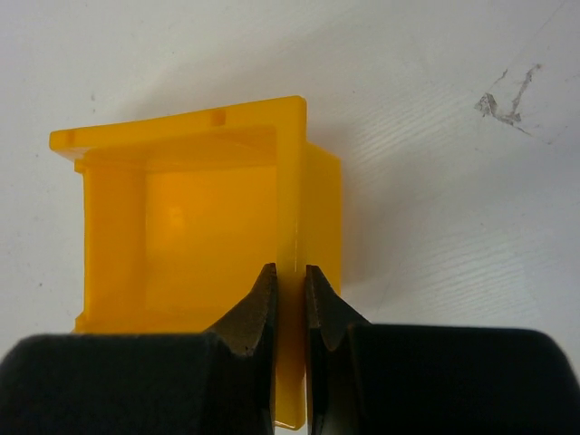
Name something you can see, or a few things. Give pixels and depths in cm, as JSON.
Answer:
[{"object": "yellow bin", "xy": [208, 226], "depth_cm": 22.4}]

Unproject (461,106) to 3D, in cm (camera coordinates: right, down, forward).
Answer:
(8.8, -6.3, 19.0)

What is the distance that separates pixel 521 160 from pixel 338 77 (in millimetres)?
109

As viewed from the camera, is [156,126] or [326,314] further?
[156,126]

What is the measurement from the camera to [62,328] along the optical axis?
298mm

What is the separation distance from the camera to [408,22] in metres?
0.191

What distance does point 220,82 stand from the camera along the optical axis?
226 millimetres

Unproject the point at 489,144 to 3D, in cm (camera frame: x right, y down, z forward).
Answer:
(10.2, -4.2, 18.7)

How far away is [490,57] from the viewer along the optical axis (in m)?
0.182

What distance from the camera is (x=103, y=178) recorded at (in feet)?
0.715

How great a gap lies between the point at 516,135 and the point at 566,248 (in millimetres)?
65

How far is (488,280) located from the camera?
19.9 cm

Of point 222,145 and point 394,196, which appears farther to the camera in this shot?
point 394,196

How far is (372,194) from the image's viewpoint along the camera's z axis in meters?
0.210

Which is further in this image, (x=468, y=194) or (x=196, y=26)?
(x=196, y=26)

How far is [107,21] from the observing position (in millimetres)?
239

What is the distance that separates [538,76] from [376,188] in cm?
9.8

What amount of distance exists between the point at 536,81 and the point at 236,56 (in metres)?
0.167
